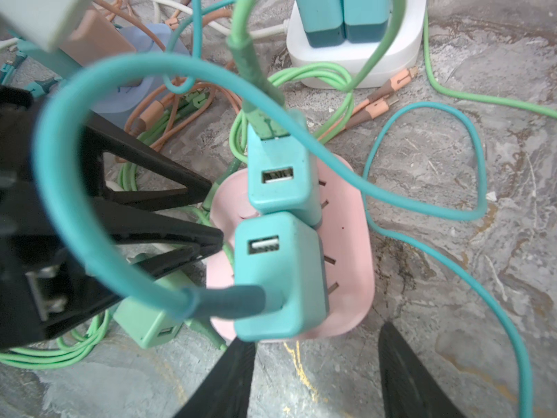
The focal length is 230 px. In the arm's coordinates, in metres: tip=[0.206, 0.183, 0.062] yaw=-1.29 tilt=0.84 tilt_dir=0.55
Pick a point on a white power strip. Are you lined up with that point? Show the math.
White power strip: pixel (402, 46)
Spot straight below the gripper: (320, 330)
Offset right in the picture ≈ 0.057 m
Offset up in the picture ≈ 0.155 m
Picture right, in the arm's axes = (cos(yaw), sin(yaw)) = (cos(-1.29), sin(-1.29)) = (0.277, -0.961)
Picture up, in the arm's axes = (-sin(yaw), cos(yaw)) = (0.961, 0.277)
Move = offset right × picture right + offset up × picture up = 0.057 × (0.277, -0.961) + 0.155 × (0.961, 0.277) = (0.165, -0.012) m
Target = tip + move = (0.206, 0.183) + (0.165, -0.012) = (0.371, 0.171) m
Length of the move = √(0.165² + (-0.012)²) = 0.165 m
Lined up (within 0.02 m)? 0.165 ≥ 0.02, so no
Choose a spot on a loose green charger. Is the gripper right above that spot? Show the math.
Loose green charger: pixel (148, 325)
Spot straight below the gripper: (320, 330)
Offset right in the picture ≈ -0.106 m
Offset up in the picture ≈ -0.002 m
Picture right, in the arm's axes = (cos(yaw), sin(yaw)) = (cos(-1.29), sin(-1.29)) = (0.277, -0.961)
Picture up, in the arm's axes = (-sin(yaw), cos(yaw)) = (0.961, 0.277)
Move = offset right × picture right + offset up × picture up = -0.106 × (0.277, -0.961) + (-0.002) × (0.961, 0.277) = (-0.031, 0.101) m
Target = tip + move = (0.206, 0.183) + (-0.031, 0.101) = (0.175, 0.284) m
Length of the move = √((-0.031)² + 0.101²) = 0.106 m
Lined up (within 0.02 m)? 0.106 ≥ 0.02, so no
